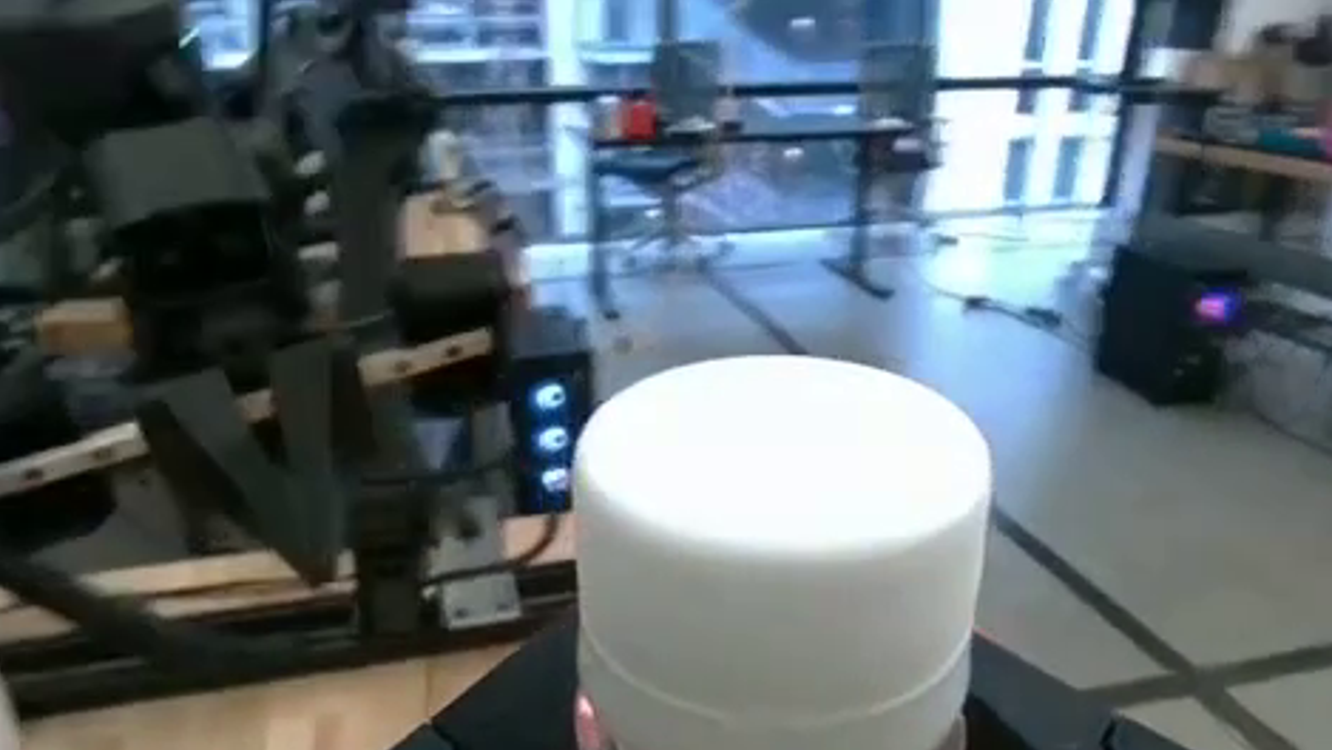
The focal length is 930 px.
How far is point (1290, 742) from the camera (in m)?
1.757
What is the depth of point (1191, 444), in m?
3.011
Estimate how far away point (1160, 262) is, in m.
3.244
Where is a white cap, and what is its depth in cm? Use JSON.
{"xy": [782, 490], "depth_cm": 5.7}
